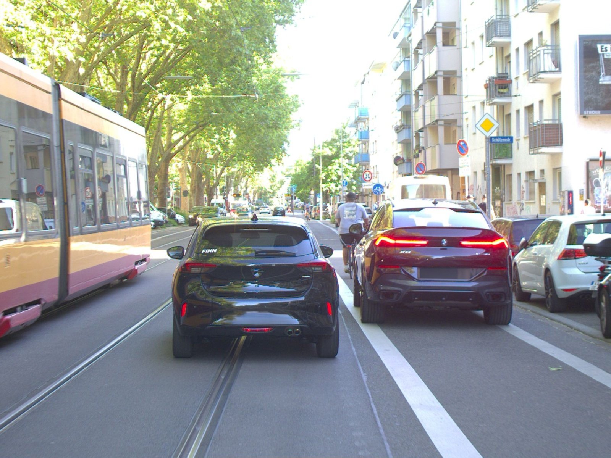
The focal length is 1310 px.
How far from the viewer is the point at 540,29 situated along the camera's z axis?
54.3 metres

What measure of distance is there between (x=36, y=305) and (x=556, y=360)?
236 inches

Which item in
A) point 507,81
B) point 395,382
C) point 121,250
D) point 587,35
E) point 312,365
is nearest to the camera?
point 395,382

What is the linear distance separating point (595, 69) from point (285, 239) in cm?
3457

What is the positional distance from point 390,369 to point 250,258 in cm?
173

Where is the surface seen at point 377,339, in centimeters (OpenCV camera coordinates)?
(86, 131, 1560)

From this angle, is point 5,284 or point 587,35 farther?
point 587,35

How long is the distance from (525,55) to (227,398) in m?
49.5

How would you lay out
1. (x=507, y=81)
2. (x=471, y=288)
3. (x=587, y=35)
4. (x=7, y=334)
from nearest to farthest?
(x=7, y=334)
(x=471, y=288)
(x=587, y=35)
(x=507, y=81)

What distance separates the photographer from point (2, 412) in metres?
9.95

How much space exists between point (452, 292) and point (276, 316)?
4597 millimetres

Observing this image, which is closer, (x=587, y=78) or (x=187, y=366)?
(x=187, y=366)

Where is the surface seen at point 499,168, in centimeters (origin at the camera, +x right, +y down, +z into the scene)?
(962, -297, 6491)

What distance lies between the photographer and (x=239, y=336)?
41.4 ft

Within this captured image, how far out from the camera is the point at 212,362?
42.6 ft

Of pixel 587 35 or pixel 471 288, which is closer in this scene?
pixel 471 288

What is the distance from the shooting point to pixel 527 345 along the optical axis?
1523cm

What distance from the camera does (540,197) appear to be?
55655 mm

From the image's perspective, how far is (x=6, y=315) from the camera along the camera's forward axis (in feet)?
44.6

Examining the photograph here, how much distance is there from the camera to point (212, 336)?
12.6m

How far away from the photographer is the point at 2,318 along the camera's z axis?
13.4 m

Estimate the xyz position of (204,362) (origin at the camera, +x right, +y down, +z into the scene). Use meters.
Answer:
(-1.01, 1.33, 13.07)

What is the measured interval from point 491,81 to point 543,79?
57.2ft
